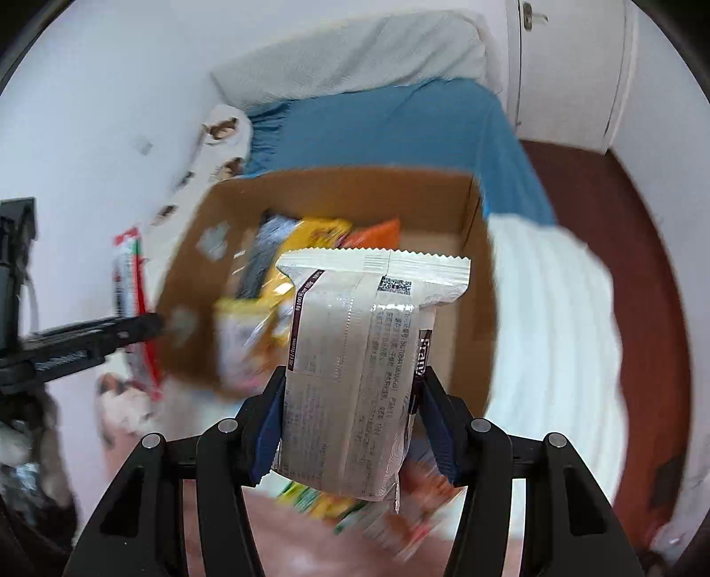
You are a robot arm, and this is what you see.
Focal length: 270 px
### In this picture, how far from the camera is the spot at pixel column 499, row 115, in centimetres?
Roughly 82.1 centimetres from the viewpoint.

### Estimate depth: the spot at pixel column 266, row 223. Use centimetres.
The camera is 34.0 centimetres from the spot at pixel column 266, row 223.

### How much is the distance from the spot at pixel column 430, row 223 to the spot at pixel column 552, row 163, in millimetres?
Straight line: 1603 millimetres.

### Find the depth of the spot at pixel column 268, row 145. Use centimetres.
Around 109.5 centimetres.

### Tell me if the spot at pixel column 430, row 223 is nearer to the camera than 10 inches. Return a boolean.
False

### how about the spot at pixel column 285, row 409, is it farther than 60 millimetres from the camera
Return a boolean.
True

